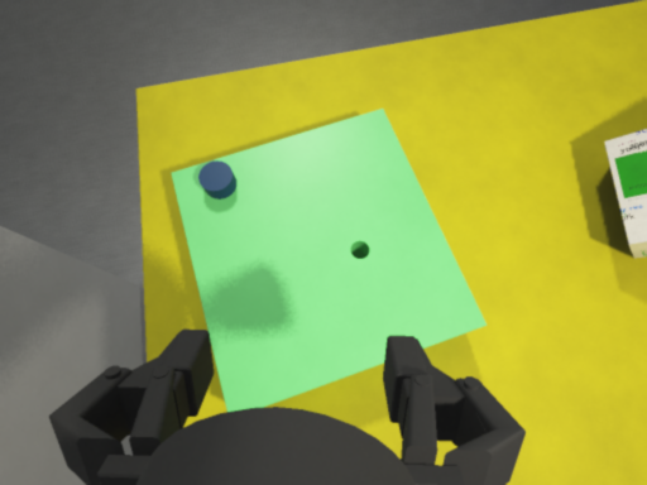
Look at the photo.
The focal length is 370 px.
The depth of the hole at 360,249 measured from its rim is 2.5 cm.
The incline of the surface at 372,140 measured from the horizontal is 0°.
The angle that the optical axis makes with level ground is 71°.
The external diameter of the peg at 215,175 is 2.7 cm.
